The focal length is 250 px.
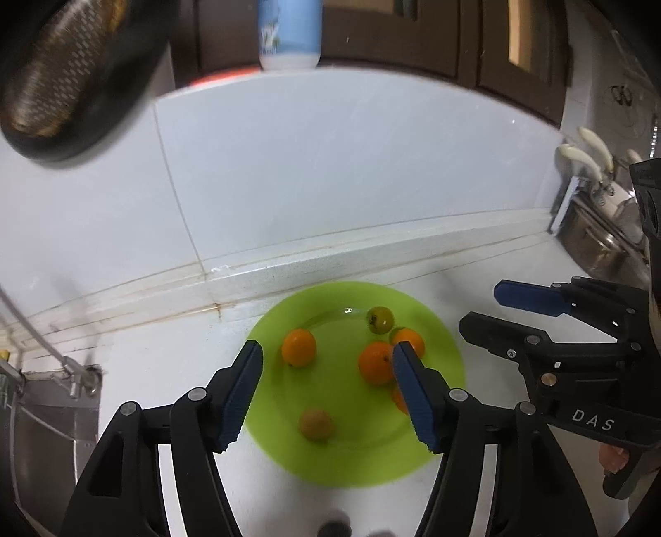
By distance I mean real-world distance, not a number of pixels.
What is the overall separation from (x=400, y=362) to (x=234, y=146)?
0.693 feet

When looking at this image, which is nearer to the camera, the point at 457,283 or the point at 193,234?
the point at 193,234

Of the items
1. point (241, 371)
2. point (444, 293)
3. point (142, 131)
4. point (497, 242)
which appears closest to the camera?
point (241, 371)

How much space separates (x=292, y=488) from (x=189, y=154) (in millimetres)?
300

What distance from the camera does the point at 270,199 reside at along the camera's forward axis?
24.0 cm

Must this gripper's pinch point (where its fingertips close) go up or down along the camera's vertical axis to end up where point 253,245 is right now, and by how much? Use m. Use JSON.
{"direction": "up", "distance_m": 0.074}

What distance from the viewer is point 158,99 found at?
0.134 metres

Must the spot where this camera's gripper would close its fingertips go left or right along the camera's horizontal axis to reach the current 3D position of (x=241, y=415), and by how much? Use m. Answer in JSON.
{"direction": "left", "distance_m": 0.032}

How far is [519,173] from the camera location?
1.018 ft

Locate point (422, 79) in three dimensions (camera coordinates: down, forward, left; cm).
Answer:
(-20.8, 18.8, -9.8)

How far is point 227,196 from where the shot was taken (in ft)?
0.730

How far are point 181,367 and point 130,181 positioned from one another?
0.658 feet

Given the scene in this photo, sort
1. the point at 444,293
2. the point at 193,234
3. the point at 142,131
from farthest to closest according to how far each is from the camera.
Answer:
the point at 444,293 → the point at 193,234 → the point at 142,131

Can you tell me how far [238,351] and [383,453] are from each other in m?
0.177

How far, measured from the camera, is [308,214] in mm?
266

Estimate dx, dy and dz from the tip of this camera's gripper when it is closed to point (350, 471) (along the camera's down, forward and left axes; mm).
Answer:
(115, 27, -19)

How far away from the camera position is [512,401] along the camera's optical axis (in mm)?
197

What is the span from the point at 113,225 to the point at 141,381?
175mm

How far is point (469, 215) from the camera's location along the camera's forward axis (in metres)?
0.343

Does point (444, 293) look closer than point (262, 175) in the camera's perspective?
No

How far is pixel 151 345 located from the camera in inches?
9.88

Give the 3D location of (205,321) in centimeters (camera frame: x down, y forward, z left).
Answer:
(5.0, 28.0, 14.9)

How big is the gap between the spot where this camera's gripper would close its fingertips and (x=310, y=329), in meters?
0.138

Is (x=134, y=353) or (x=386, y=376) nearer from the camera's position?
(x=386, y=376)

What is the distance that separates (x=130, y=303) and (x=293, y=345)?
22.1 cm

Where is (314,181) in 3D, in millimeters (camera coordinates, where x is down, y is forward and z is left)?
(-100, 241, 13)

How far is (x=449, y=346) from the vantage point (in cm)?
23.3
